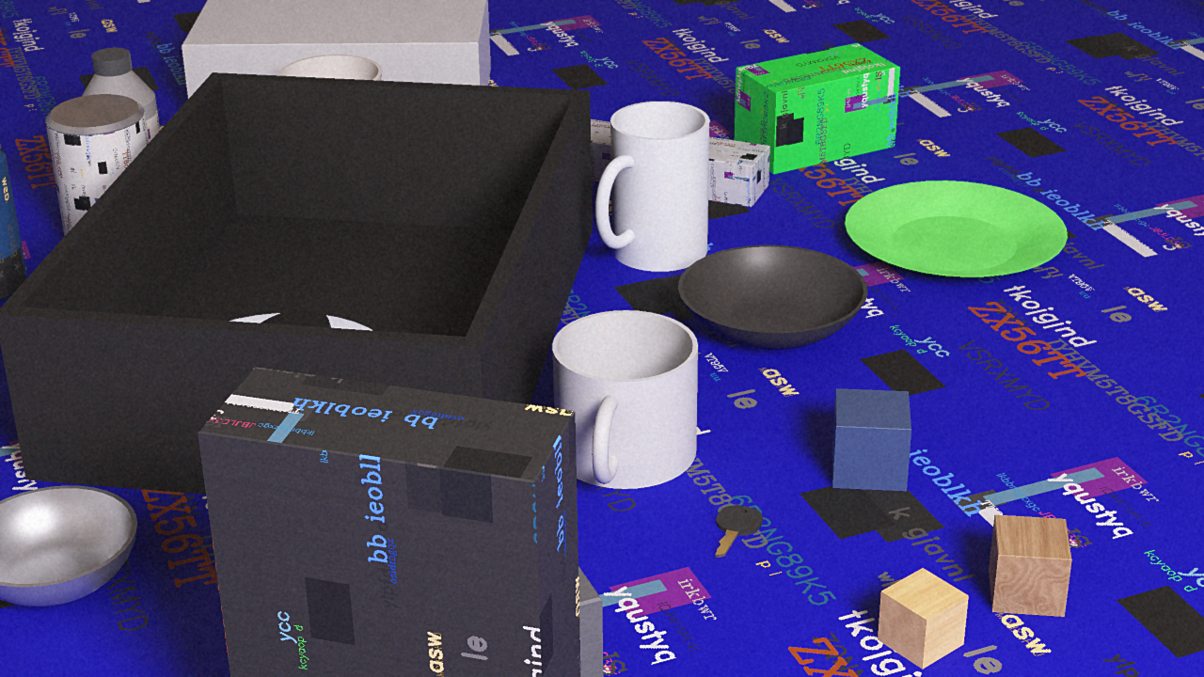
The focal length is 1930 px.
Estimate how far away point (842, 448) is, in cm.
118.9
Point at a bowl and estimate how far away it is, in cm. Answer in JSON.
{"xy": [772, 295], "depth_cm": 141.7}
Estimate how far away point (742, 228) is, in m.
1.529
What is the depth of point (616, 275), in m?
1.459
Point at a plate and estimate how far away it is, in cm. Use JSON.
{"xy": [956, 228], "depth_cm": 151.3}
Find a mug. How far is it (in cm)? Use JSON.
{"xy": [656, 186], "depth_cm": 143.0}
